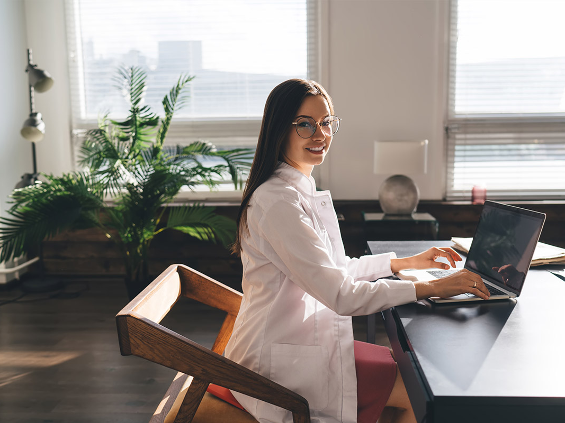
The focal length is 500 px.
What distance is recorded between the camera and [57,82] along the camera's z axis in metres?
4.16

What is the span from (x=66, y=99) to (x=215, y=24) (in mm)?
1397

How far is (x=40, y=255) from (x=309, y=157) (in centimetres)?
323

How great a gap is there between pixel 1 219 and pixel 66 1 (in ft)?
6.09

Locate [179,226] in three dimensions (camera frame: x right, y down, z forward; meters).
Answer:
(-0.70, 0.10, 3.41)

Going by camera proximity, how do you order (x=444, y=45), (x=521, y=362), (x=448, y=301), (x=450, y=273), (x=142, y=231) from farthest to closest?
1. (x=444, y=45)
2. (x=142, y=231)
3. (x=450, y=273)
4. (x=448, y=301)
5. (x=521, y=362)

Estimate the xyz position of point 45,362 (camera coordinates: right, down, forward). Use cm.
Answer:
(-129, 82, 272)

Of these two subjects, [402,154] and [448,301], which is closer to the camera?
[448,301]

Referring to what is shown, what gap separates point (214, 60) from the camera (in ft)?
13.5

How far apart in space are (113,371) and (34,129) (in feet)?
6.34

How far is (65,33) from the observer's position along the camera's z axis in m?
4.14

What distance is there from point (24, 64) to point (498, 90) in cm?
389

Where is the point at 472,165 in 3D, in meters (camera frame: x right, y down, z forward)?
(1.57, -0.38, 4.14)

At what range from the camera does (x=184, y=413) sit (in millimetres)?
1133

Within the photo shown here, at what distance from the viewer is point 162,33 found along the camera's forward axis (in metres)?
4.10

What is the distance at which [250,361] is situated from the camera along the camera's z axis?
1.23 m

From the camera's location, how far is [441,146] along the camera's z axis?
13.3 ft

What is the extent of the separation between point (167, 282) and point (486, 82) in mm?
3548

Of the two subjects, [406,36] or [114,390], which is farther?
[406,36]

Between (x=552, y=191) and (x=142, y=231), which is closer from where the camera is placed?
(x=142, y=231)

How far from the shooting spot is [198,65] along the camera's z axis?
412cm

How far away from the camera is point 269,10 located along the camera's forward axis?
13.3ft

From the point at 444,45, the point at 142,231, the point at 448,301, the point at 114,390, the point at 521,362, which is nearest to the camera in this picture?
the point at 521,362
